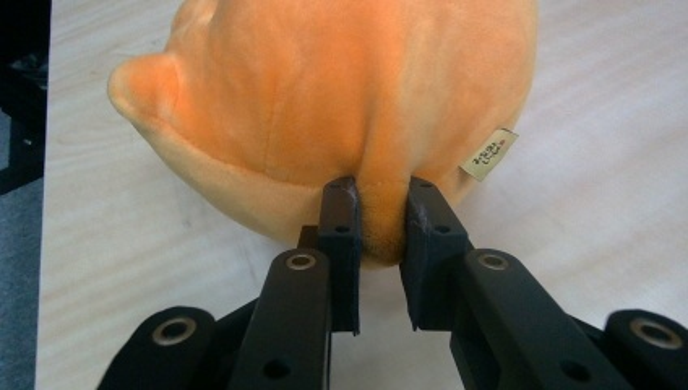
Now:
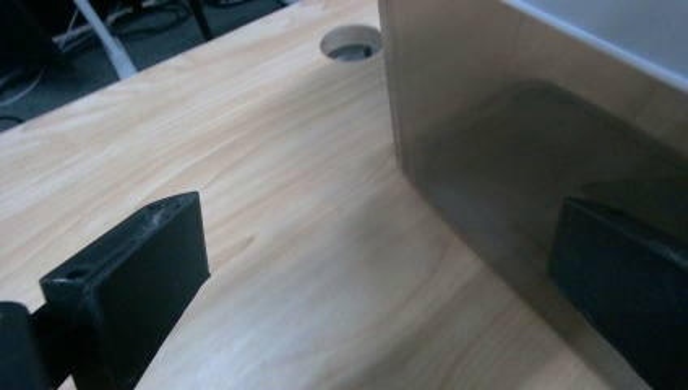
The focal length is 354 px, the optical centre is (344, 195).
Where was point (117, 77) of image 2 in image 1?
out of view
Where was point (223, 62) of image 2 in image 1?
out of view
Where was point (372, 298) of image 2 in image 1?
out of view
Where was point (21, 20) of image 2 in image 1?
out of view
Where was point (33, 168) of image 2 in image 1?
out of view
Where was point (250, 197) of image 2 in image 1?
out of view
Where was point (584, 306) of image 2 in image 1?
on the gripper
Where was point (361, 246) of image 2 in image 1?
out of view
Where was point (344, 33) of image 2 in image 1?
out of view
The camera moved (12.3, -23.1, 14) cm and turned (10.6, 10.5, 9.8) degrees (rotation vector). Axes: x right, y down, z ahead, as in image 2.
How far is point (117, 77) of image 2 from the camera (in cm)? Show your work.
Match in image 1: out of view, so can't triangulate
Depth by eye ≈ 136.9 cm
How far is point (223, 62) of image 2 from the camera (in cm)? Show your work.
Match in image 1: out of view, so can't triangulate
Depth by eye ≈ 27.2 cm
